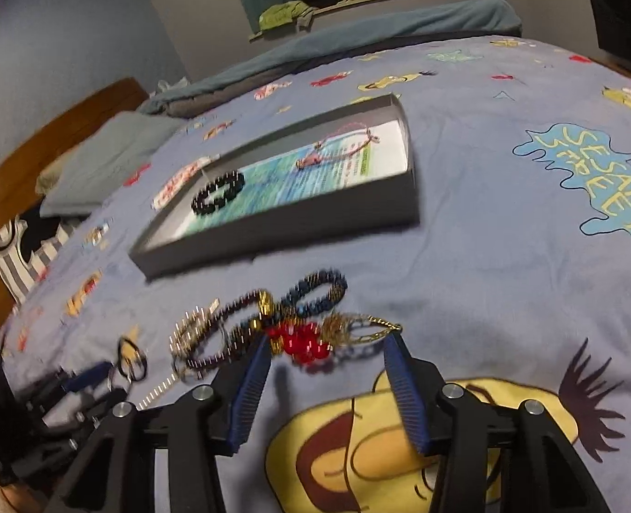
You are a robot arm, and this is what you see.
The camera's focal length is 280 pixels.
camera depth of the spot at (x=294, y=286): 172mm
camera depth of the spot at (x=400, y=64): 567mm
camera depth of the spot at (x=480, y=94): 287mm
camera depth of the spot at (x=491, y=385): 90mm
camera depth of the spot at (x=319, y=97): 539mm
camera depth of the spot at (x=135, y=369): 191mm
